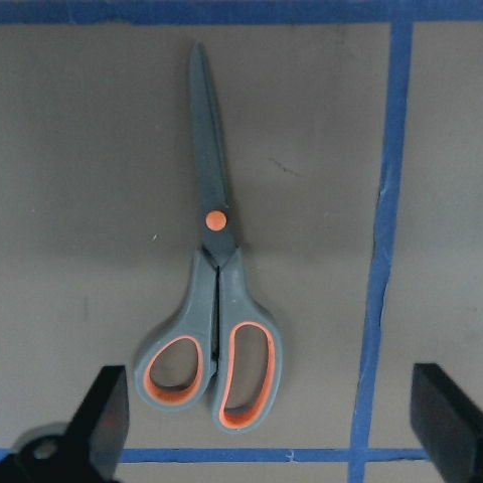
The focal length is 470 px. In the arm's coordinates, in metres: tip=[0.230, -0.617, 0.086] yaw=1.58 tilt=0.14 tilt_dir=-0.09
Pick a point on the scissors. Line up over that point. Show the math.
Scissors: at (219, 301)
Going straight down, the gripper lands at: (256, 318)
Offset right in the picture: about -0.018 m
Offset up in the picture: about 0.009 m
Picture right, in the arm's axes = (cos(yaw), sin(yaw)) = (cos(1.58), sin(1.58)) = (-0.009, 1.000)
Picture up, in the arm's axes = (-sin(yaw), cos(yaw)) = (-1.000, -0.009)
Move = offset right * picture right + offset up * picture up = -0.018 * (-0.009, 1.000) + 0.009 * (-1.000, -0.009) = (-0.009, -0.018) m
New position = tip + move = (0.230, -0.617) + (-0.009, -0.018) = (0.221, -0.635) m
Distance to move = sqrt((-0.009)^2 + (-0.018)^2) = 0.02012 m
Lined up before moving (within 0.02 m)? 0.02012 >= 0.02, so no
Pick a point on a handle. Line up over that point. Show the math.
Handle: at (192, 322)
Going straight down, the gripper lands at: (256, 318)
Offset right in the picture: about -0.032 m
Offset up in the picture: about -0.002 m
Picture right, in the arm's axes = (cos(yaw), sin(yaw)) = (cos(1.58), sin(1.58)) = (-0.009, 1.000)
Picture up, in the arm's axes = (-sin(yaw), cos(yaw)) = (-1.000, -0.009)
Move = offset right * picture right + offset up * picture up = -0.032 * (-0.009, 1.000) + (-0.002) * (-1.000, -0.009) = (0.002, -0.032) m
New position = tip + move = (0.230, -0.617) + (0.002, -0.032) = (0.232, -0.649) m
Distance to move = sqrt(0.002^2 + (-0.032)^2) = 0.032 m
Lined up before moving (within 0.02 m)? 0.032 >= 0.02, so no
